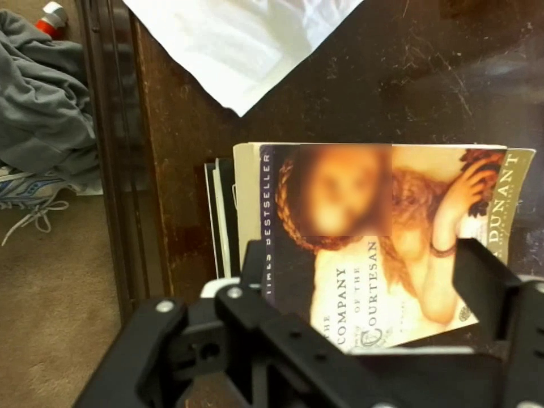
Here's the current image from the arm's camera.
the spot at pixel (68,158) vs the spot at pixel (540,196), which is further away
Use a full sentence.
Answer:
Comparing the spot at pixel (540,196) and the spot at pixel (68,158), the more distant object is the spot at pixel (68,158).
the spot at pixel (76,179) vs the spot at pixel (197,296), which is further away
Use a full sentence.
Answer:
Comparing the spot at pixel (197,296) and the spot at pixel (76,179), the more distant object is the spot at pixel (76,179).
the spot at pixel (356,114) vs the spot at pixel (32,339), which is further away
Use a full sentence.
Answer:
Comparing the spot at pixel (32,339) and the spot at pixel (356,114), the more distant object is the spot at pixel (32,339).
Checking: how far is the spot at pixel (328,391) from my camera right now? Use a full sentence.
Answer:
The image puts the spot at pixel (328,391) at a depth of 73 millimetres.
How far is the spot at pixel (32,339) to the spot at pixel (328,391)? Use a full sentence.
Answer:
The spot at pixel (32,339) and the spot at pixel (328,391) sit about 1042 millimetres from each other.
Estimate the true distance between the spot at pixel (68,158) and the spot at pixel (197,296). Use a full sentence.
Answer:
distance from the spot at pixel (68,158) to the spot at pixel (197,296) is roughly 684 millimetres
